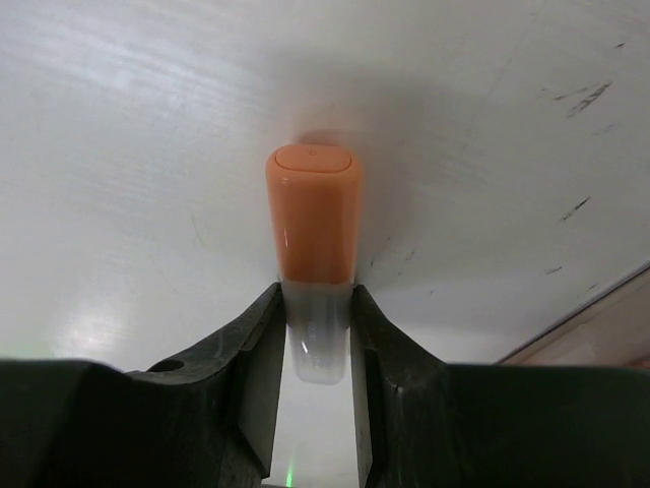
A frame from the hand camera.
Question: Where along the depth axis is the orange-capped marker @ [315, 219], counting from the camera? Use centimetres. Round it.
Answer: Roughly 10 centimetres

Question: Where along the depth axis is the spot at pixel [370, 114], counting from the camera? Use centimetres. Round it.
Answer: Roughly 10 centimetres

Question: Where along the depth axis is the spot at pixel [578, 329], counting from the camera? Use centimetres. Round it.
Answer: Roughly 16 centimetres

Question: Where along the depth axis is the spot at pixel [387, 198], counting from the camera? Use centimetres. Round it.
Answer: Roughly 12 centimetres

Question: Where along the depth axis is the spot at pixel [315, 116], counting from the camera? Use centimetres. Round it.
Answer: Roughly 10 centimetres

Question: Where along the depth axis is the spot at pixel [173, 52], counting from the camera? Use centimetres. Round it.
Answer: Roughly 9 centimetres

